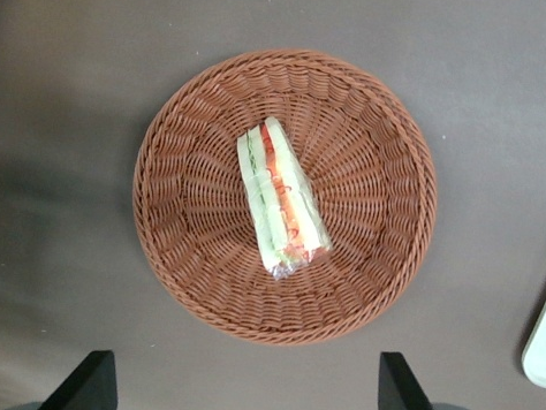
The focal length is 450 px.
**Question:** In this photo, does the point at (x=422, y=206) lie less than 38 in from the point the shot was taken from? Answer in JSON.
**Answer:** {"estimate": true}

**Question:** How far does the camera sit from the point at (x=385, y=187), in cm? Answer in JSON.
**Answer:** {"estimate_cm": 46.5}

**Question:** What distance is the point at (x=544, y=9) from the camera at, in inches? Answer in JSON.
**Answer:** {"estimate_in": 16.7}

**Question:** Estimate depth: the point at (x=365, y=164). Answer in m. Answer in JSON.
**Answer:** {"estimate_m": 0.456}

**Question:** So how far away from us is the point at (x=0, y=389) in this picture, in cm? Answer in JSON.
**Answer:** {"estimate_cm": 57.5}

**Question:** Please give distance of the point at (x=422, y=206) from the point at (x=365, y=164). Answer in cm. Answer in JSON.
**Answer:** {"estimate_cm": 7.4}

